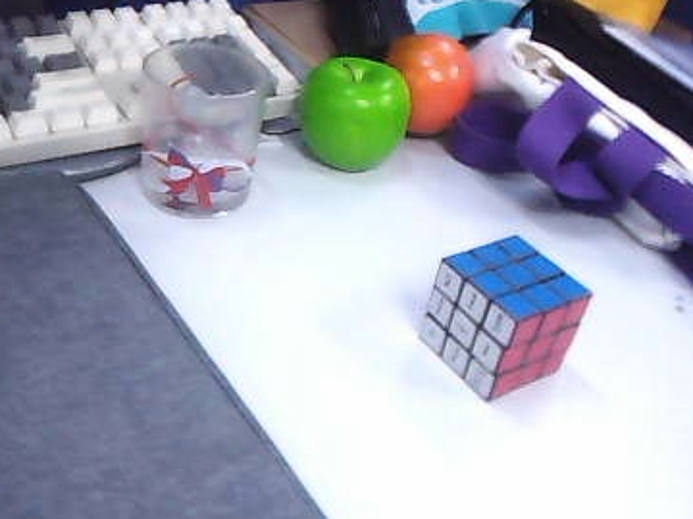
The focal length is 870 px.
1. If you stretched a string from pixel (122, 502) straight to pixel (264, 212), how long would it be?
Somewhere around 26.7 centimetres.
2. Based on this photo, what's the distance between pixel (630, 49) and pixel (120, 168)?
Estimated: 41.8 centimetres.
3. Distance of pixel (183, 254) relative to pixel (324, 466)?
That's roughly 17.6 centimetres.
